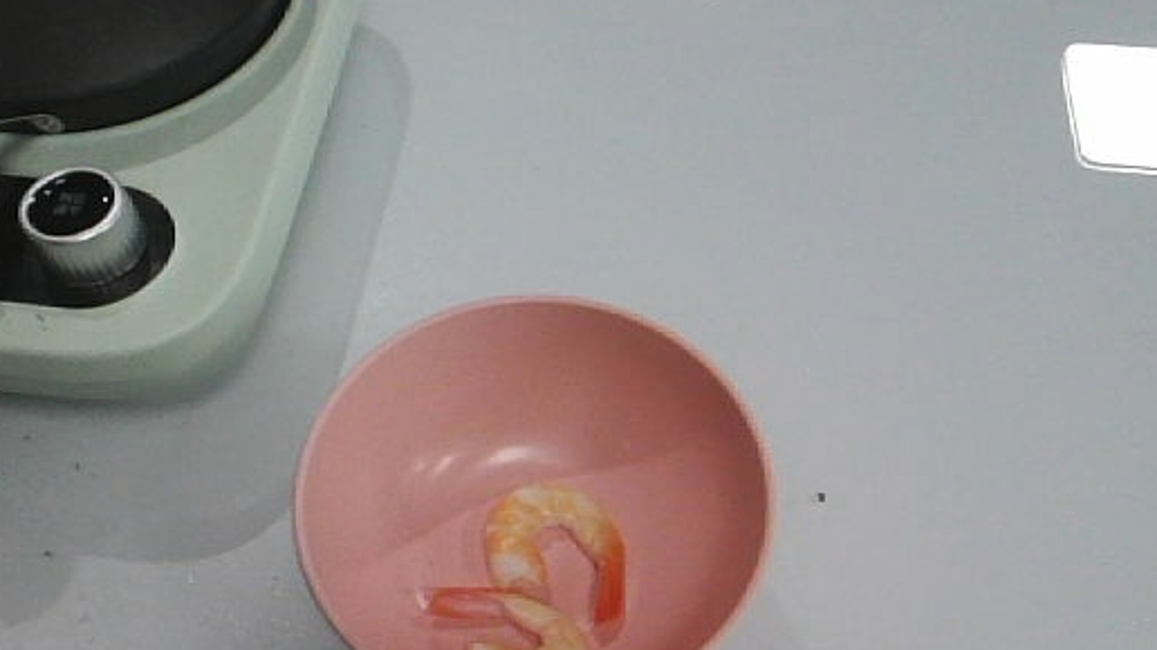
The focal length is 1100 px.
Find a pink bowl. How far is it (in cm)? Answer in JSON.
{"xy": [514, 391], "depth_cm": 35.7}
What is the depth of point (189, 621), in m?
0.354
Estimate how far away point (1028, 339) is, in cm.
40.2
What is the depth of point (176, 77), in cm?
37.7
